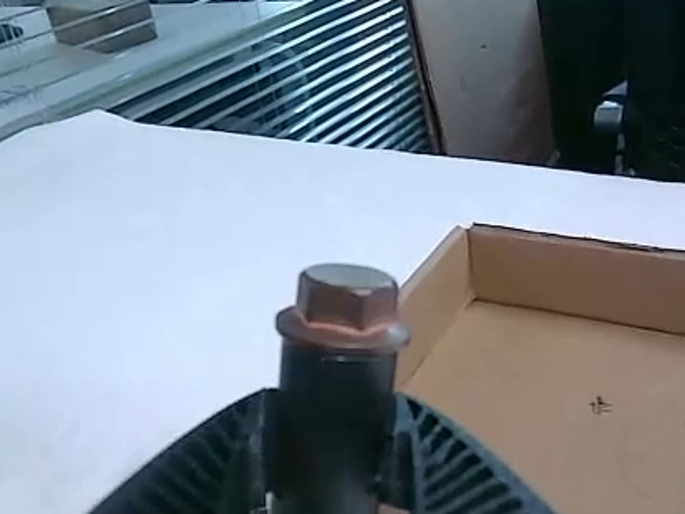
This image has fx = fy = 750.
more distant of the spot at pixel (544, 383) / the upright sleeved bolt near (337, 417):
spot at pixel (544, 383)
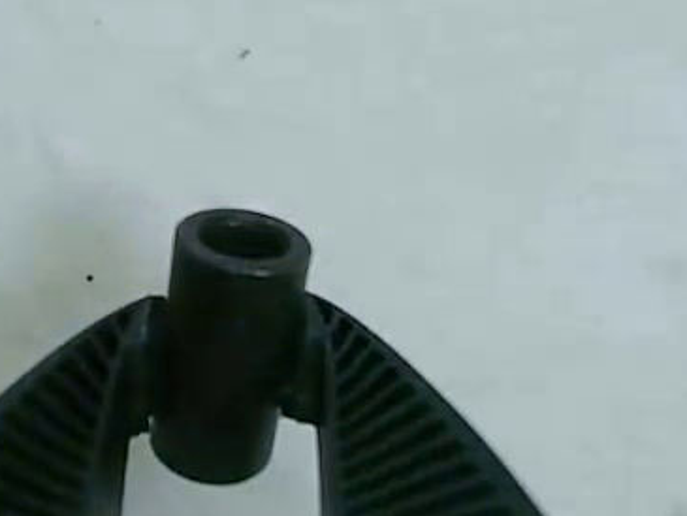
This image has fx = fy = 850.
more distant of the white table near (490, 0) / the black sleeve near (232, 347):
white table
